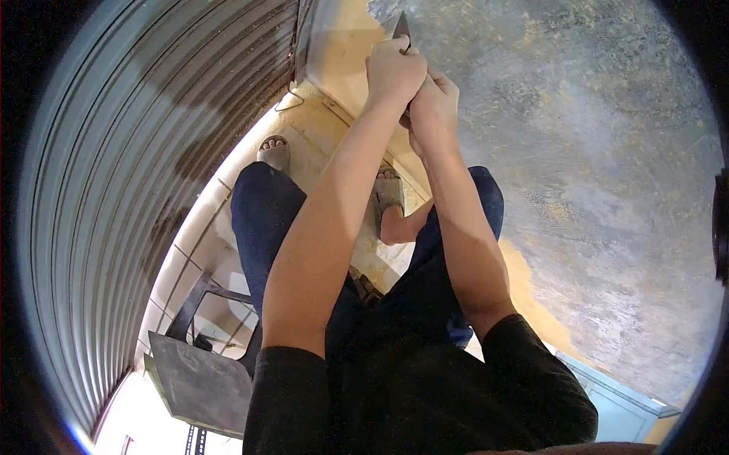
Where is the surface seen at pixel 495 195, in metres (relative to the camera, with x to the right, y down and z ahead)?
(0.200, -0.053, 0.345)

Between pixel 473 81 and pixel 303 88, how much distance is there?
1.942 ft

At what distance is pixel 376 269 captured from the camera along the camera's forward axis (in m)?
0.860

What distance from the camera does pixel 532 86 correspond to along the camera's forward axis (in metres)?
0.229

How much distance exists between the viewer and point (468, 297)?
1.048 feet

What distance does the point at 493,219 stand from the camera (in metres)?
0.347

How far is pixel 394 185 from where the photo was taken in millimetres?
757

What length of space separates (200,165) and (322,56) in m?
0.452

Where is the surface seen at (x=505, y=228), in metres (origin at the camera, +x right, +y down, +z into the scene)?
(0.406, 0.001, 0.642)

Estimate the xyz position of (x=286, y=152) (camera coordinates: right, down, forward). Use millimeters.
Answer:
(-271, -236, 663)

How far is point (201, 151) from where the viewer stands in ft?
1.488

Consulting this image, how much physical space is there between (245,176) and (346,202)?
133mm

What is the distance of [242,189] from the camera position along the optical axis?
240 mm

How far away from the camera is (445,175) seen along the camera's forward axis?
0.255m

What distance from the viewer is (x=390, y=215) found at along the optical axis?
0.733 m
